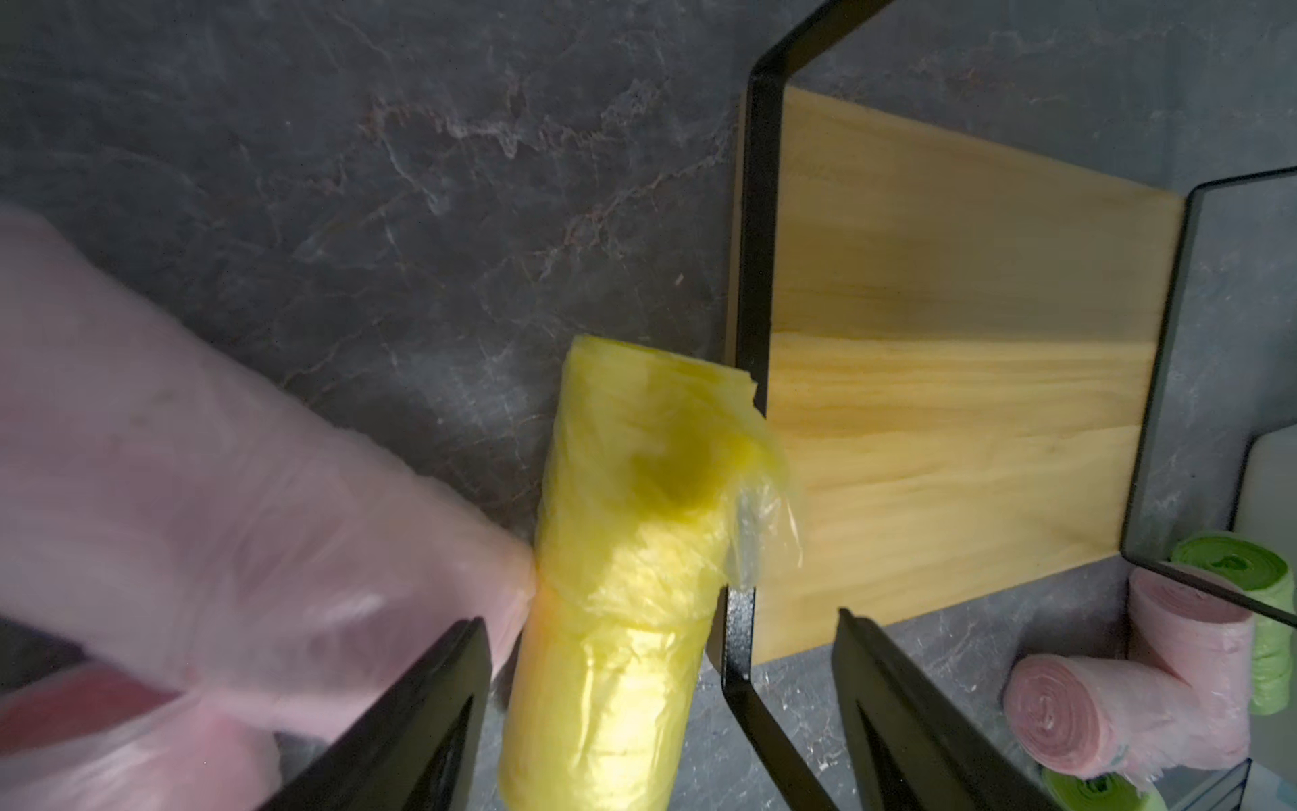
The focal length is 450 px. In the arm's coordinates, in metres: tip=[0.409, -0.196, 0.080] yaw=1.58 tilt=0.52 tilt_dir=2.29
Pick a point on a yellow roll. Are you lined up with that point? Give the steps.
Yellow roll: pixel (631, 561)
Spot straight below the gripper: (625, 601)
Gap right in the image ≈ 0.001 m
Gap up in the image ≈ 0.010 m
Image right, in the arm's axes = (cos(yaw), sin(yaw)) = (cos(1.58), sin(1.58)) = (-0.009, 1.000)
Image up, in the arm's axes = (-sin(yaw), cos(yaw)) = (-1.000, -0.009)
Move = gap right × image right + gap up × image up = 0.001 × (-0.009, 1.000) + 0.010 × (-1.000, -0.009) = (-0.010, 0.001) m
New position = tip + move = (0.409, -0.196) + (-0.010, 0.001) = (0.399, -0.195) m
Length of the move = √((-0.010)² + 0.001²) = 0.010 m
Lined up (within 0.02 m)? 0.010 < 0.02, so yes
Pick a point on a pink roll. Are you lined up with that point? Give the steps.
Pink roll: pixel (210, 492)
Spot straight below the gripper: (625, 601)
Gap right in the image ≈ -0.078 m
Gap up in the image ≈ 0.035 m
Image right, in the arm's axes = (cos(yaw), sin(yaw)) = (cos(1.58), sin(1.58)) = (-0.009, 1.000)
Image up, in the arm's axes = (-sin(yaw), cos(yaw)) = (-1.000, -0.009)
Move = gap right × image right + gap up × image up = -0.078 × (-0.009, 1.000) + 0.035 × (-1.000, -0.009) = (-0.034, -0.078) m
New position = tip + move = (0.409, -0.196) + (-0.034, -0.078) = (0.375, -0.274) m
Length of the move = √((-0.034)² + (-0.078)²) = 0.085 m
Lined up (within 0.02 m)? 0.085 ≥ 0.02, so no
